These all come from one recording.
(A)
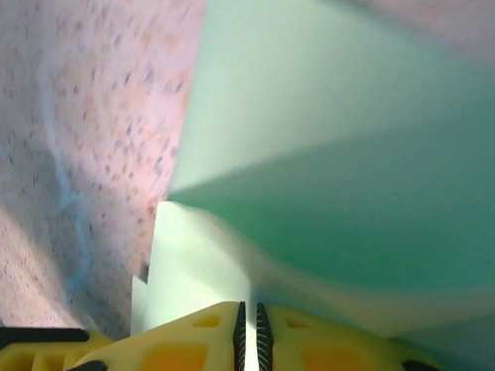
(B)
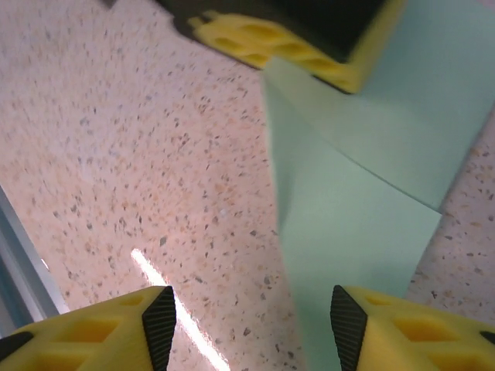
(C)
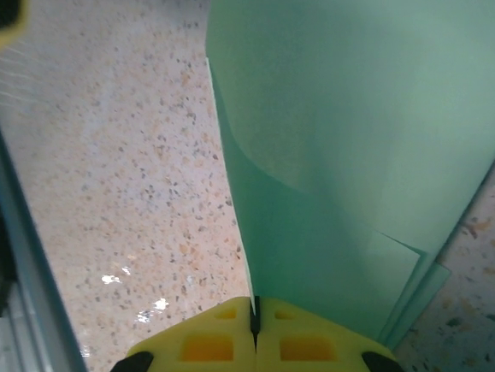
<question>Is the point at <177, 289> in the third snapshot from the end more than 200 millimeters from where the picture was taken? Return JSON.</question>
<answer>{"answer": false}</answer>
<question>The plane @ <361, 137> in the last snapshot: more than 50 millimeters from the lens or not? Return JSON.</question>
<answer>{"answer": true}</answer>
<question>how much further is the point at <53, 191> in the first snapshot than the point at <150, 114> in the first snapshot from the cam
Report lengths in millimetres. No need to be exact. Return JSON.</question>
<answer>{"answer_mm": 64}</answer>
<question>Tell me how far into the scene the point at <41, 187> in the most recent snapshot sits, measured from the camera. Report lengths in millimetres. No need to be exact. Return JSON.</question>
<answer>{"answer_mm": 266}</answer>
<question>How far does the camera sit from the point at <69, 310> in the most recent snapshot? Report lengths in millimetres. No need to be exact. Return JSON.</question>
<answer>{"answer_mm": 209}</answer>
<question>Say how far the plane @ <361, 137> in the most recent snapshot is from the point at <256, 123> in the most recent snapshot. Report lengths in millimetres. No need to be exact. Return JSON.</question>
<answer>{"answer_mm": 42}</answer>
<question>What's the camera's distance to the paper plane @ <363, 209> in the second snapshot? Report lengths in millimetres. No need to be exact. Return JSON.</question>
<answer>{"answer_mm": 141}</answer>
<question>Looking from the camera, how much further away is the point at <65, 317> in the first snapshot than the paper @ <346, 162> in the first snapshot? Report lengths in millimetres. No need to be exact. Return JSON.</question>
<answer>{"answer_mm": 142}</answer>
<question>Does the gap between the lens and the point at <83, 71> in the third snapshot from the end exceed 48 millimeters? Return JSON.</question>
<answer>{"answer": true}</answer>
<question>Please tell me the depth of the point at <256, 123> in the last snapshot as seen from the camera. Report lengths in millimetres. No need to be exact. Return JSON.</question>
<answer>{"answer_mm": 124}</answer>
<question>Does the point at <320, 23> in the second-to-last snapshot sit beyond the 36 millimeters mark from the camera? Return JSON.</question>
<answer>{"answer": true}</answer>
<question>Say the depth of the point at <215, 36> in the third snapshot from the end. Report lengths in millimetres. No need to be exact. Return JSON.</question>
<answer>{"answer_mm": 77}</answer>
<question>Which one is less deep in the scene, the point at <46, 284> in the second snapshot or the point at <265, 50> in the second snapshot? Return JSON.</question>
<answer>{"answer": "point at <265, 50> in the second snapshot"}</answer>
